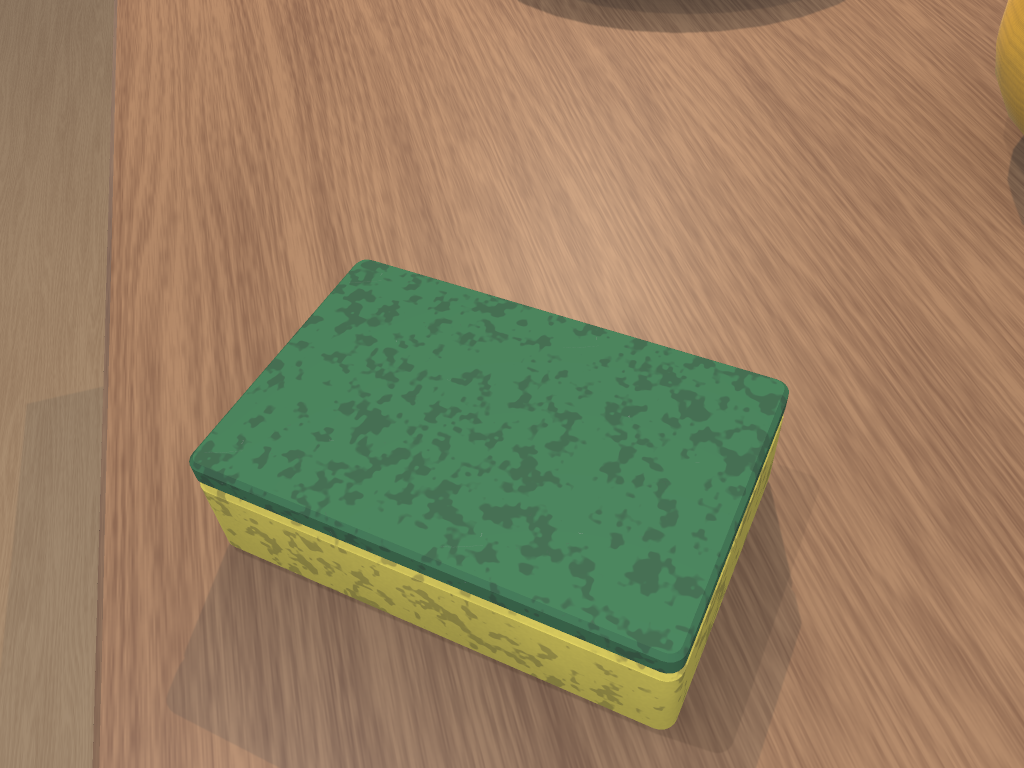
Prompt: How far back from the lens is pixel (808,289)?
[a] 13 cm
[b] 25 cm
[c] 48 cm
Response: b

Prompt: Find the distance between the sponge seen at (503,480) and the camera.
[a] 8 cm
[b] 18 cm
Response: b

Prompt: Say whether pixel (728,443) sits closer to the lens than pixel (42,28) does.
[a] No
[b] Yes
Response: b

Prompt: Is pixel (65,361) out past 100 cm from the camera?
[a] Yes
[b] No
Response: a

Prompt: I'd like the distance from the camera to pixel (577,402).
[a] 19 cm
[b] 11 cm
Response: a

